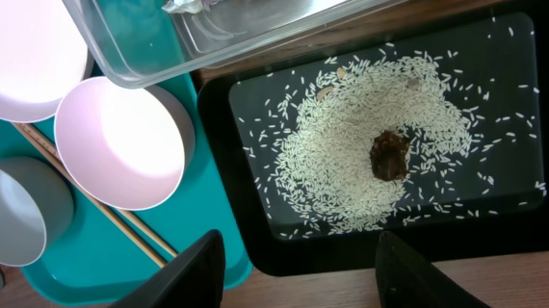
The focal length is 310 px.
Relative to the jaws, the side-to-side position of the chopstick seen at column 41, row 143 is 27.2 centimetres to the left.
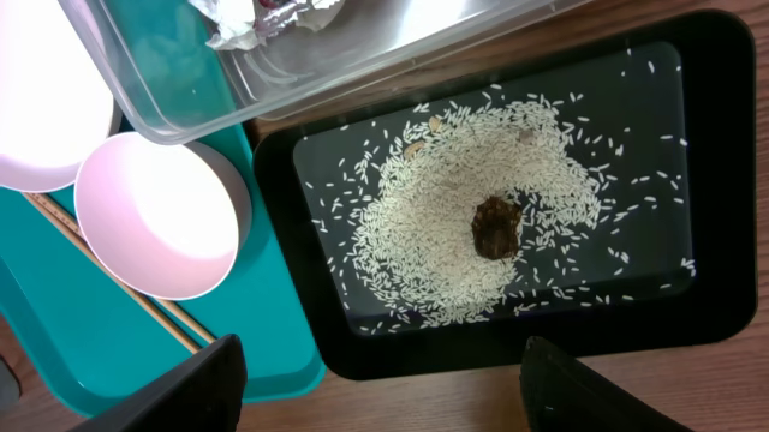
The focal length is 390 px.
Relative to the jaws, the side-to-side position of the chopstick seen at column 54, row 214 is 27.6 centimetres to the left.
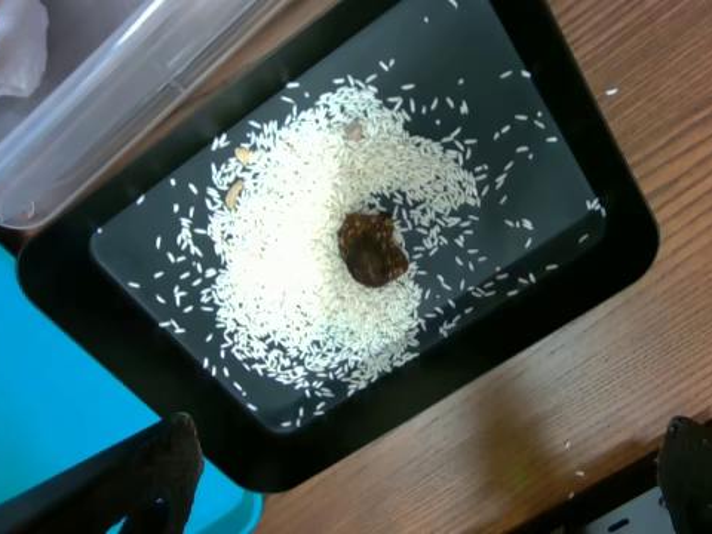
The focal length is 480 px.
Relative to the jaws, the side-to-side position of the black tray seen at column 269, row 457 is 10.0 centimetres to the left.
